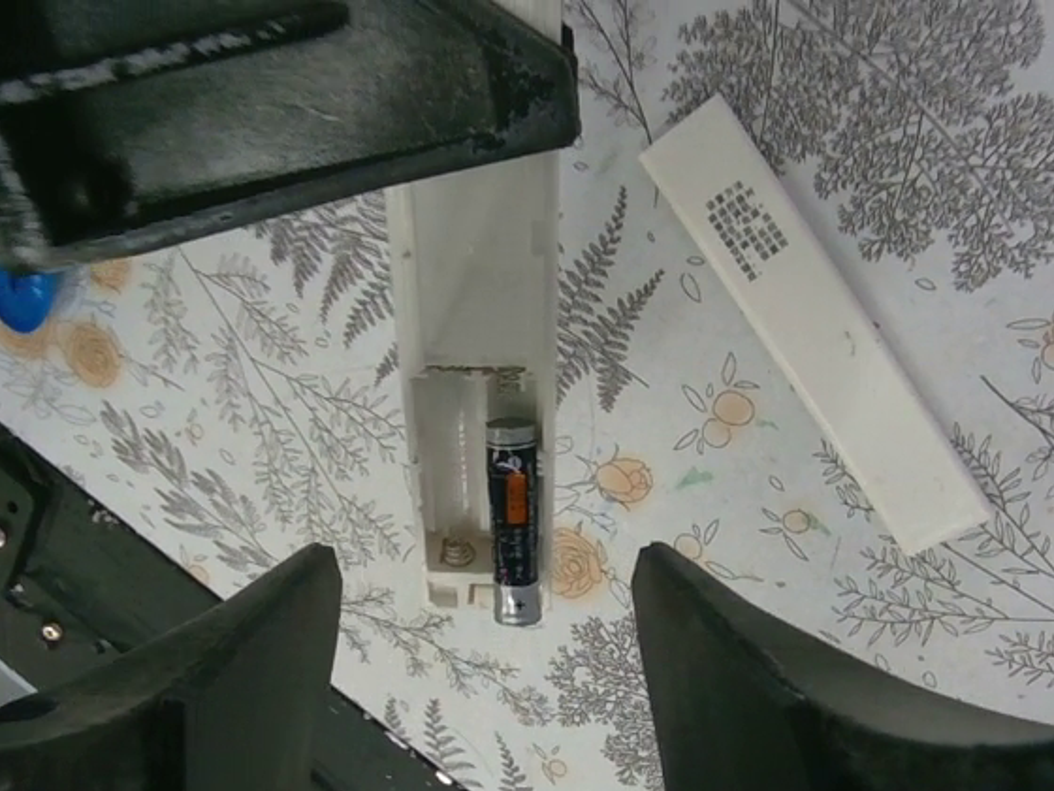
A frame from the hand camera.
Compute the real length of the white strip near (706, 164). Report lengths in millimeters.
Looks like 150 millimeters.
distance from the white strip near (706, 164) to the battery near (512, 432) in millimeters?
Somewhere around 131 millimeters.
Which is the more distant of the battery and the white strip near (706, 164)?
The white strip is farther.
